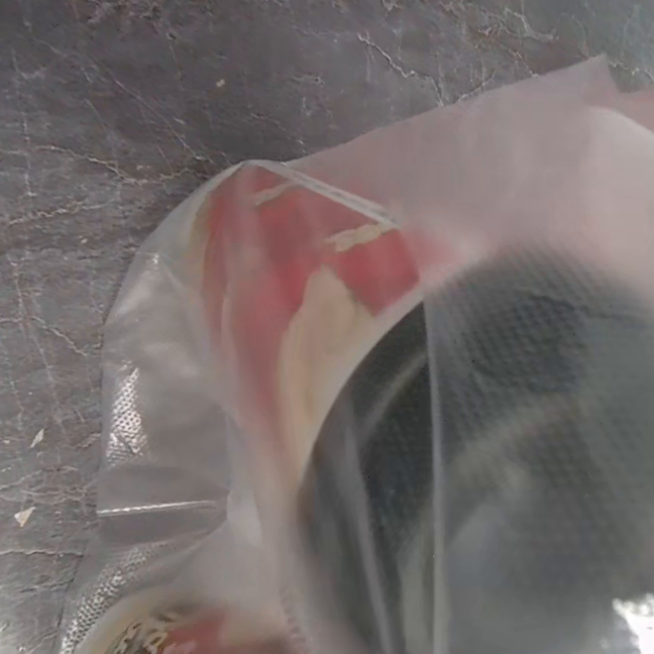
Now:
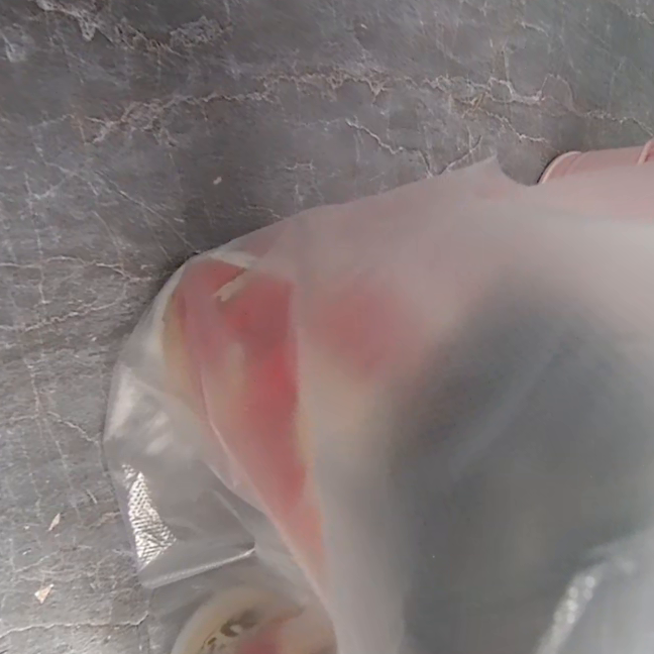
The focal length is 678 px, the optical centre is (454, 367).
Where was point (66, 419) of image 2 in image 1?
[52, 326]
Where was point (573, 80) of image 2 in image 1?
[587, 22]
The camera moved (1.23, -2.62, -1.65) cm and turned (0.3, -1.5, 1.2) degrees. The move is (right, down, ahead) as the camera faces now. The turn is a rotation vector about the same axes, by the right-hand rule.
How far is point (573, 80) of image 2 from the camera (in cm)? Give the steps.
In image 1: (587, 22)
Lens distortion: small, but non-square pixels can throw off triangulation
Depth by eye ≈ 42.6 cm
